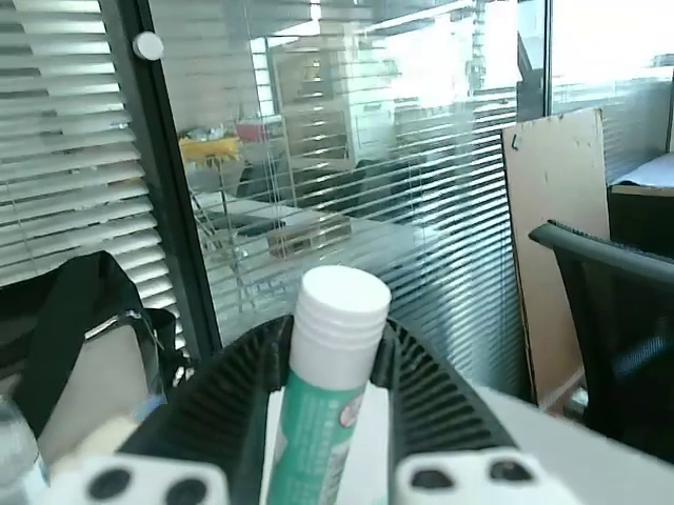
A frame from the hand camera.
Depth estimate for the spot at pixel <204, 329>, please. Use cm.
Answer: 65.5 centimeters.
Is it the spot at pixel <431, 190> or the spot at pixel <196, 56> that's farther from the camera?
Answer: The spot at pixel <431, 190>.
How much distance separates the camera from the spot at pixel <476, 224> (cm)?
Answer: 108.5 centimeters.
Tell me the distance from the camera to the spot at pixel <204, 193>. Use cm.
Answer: 67.3 centimeters.
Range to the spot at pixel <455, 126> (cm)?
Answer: 99.6 centimeters.
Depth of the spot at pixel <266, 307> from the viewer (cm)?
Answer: 76.5 centimeters.
